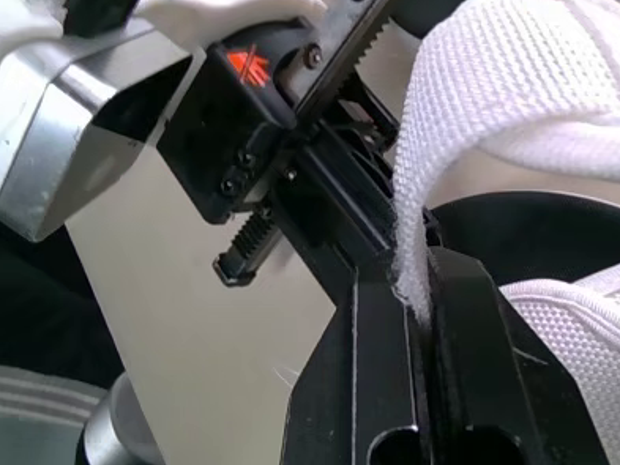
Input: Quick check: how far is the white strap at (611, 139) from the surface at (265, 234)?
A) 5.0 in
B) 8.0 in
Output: A)
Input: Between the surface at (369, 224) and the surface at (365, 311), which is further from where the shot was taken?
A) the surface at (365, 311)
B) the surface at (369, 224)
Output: B)
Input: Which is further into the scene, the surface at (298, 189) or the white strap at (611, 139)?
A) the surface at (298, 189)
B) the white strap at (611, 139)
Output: A)
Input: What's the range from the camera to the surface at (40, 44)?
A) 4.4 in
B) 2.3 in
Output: A)
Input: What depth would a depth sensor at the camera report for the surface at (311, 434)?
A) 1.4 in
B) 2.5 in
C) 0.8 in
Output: B)
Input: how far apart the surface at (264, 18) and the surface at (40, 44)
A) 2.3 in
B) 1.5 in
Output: A)
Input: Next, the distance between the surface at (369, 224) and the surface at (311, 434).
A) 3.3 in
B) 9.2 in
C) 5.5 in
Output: A)
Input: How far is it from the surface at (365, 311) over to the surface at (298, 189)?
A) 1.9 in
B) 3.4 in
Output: B)
